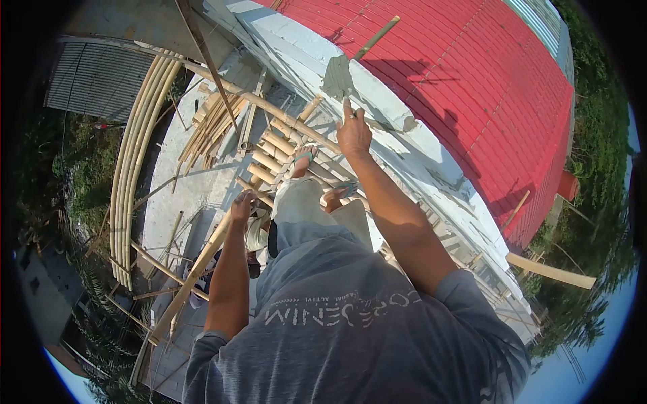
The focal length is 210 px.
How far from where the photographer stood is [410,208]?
36.8 cm

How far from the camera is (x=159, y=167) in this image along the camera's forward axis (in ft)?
8.137

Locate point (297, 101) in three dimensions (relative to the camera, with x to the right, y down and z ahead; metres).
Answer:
(-0.402, -1.323, 2.401)

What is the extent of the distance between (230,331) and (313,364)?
15.4cm

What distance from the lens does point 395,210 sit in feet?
1.238

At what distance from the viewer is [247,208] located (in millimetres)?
591

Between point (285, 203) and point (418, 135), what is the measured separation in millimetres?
510

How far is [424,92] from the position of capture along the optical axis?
79.02 inches

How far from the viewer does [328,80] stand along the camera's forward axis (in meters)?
0.512

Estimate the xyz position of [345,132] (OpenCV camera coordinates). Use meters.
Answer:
(0.040, -0.175, 0.479)

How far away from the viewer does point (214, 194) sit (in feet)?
9.212

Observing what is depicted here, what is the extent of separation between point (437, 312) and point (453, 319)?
0.023 meters

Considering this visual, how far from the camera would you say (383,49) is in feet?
6.236

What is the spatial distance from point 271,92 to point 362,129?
2443 millimetres

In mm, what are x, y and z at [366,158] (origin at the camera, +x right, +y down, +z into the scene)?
(86, -107, 467)

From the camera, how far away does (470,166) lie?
224.0cm

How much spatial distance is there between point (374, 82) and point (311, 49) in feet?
0.700
